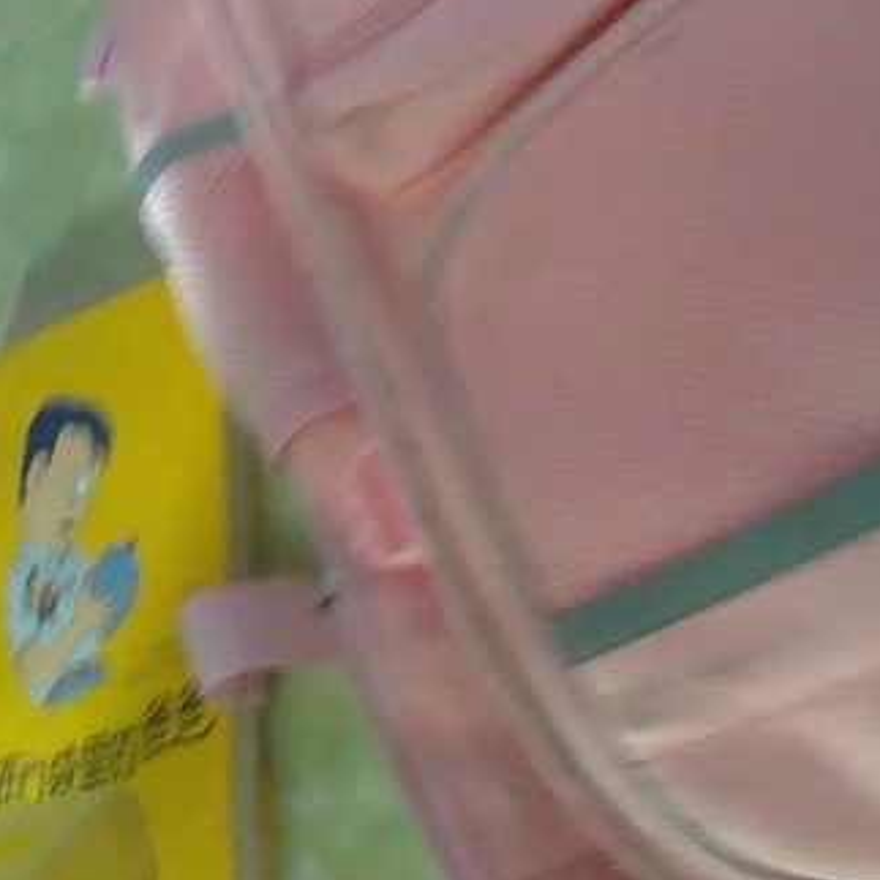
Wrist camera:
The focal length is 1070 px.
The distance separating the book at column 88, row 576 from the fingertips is 11 in.
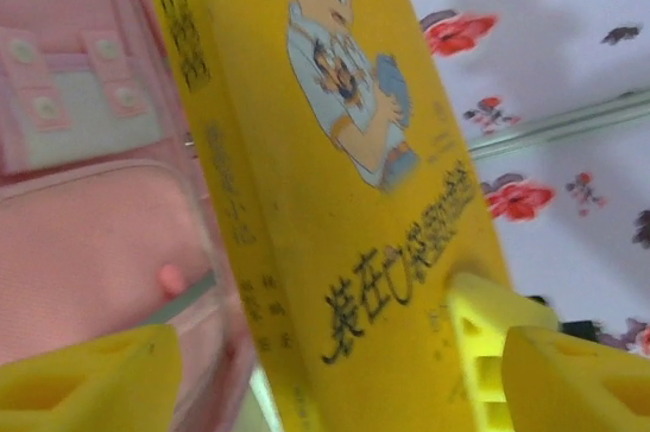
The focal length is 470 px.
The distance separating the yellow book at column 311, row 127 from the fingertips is 2 in.
